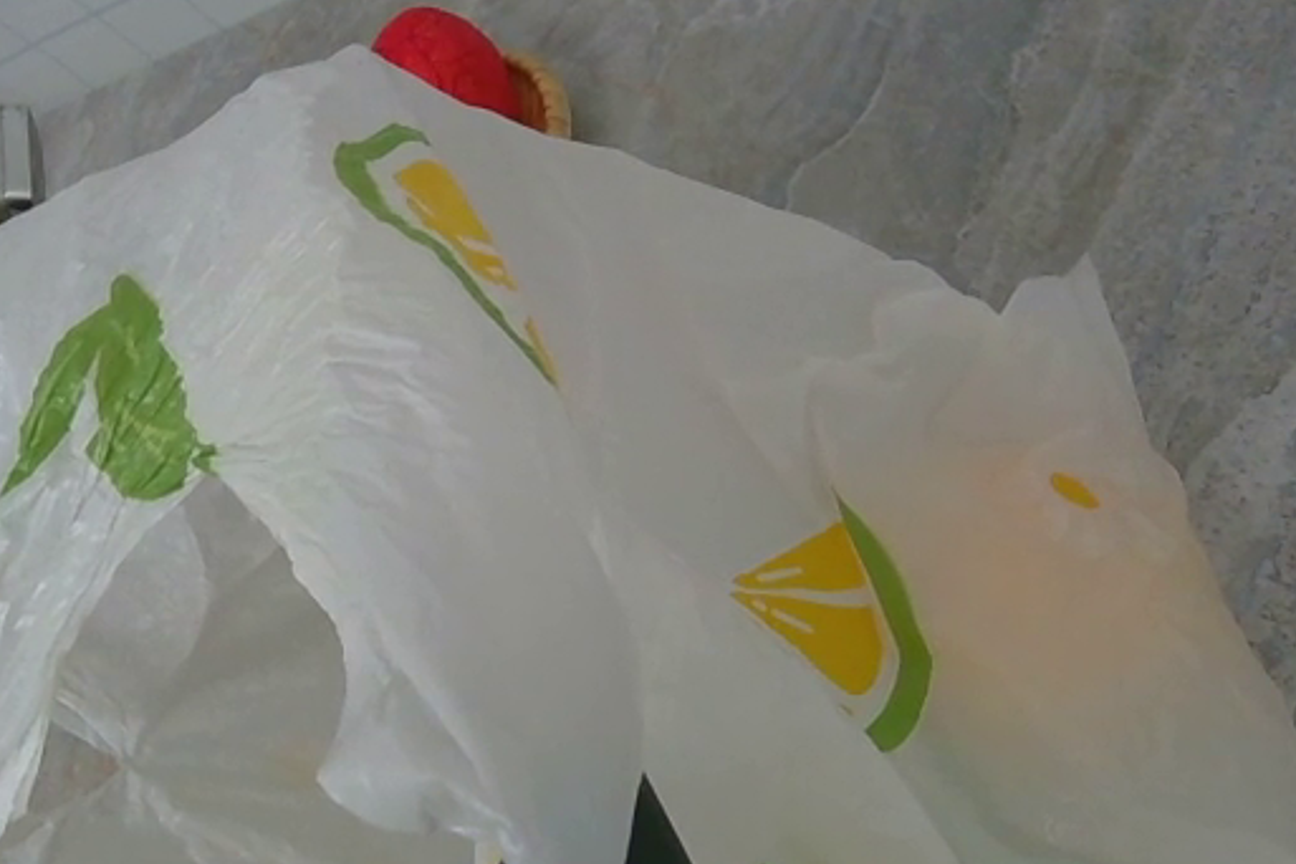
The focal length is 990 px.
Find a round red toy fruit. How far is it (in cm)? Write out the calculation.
Position in the image: (438, 46)
Edge pixels: (389, 20), (511, 86)
Size in pixels = sqrt((511 - 389)**2 + (86 - 20)**2) = 139 px
Real size ~ 5.7 cm
Distance = focal length * real size / size in pixels = 990 * 5.7 / 139 = 40.6 cm
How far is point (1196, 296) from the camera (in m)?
0.281
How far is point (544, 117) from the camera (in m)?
0.411
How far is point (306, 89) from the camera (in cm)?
14.3
